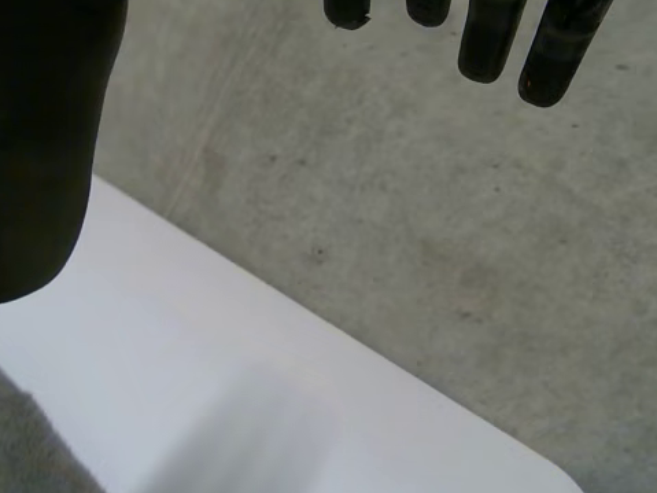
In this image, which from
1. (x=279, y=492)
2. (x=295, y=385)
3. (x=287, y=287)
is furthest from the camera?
(x=287, y=287)

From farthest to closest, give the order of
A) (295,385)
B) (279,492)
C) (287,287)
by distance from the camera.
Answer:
(287,287), (295,385), (279,492)

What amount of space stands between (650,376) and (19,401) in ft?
2.173

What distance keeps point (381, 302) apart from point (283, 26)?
0.368 metres

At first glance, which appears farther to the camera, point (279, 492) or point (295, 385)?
point (295, 385)

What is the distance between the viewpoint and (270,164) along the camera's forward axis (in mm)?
695

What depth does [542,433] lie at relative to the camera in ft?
2.314

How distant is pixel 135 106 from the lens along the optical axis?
2.352 ft

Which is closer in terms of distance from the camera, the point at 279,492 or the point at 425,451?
the point at 279,492

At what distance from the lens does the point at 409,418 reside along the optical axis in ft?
2.044

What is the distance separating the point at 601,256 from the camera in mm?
632

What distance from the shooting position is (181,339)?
53.8 centimetres

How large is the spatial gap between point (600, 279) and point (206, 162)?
20.11 inches

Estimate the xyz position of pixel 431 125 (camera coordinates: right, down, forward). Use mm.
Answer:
(122, -144, 637)

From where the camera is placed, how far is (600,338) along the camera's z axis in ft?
2.158

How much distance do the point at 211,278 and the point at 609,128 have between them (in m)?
0.493

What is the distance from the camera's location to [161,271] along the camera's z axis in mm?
628

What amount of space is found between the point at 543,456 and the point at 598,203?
0.334 metres

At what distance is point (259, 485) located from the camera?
433 millimetres

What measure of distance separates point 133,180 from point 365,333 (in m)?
0.380

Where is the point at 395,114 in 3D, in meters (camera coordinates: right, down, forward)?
(0.081, -0.159, 0.644)

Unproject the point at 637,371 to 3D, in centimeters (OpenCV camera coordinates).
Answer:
(37.1, 15.0, 65.8)
